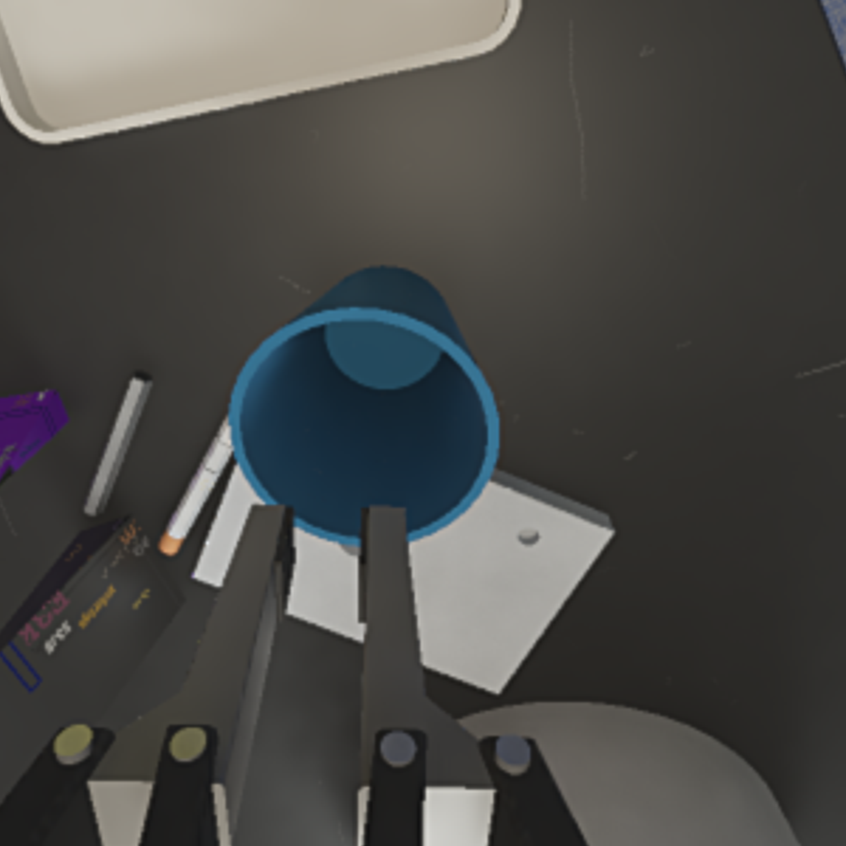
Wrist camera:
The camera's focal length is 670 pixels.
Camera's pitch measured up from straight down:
28 degrees
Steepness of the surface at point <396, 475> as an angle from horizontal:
82 degrees
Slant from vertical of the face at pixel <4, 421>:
15 degrees
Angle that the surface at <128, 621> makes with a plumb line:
14 degrees
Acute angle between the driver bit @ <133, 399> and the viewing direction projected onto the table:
25 degrees
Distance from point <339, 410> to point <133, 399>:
0.087m
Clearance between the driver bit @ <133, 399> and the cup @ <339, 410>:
0.068m
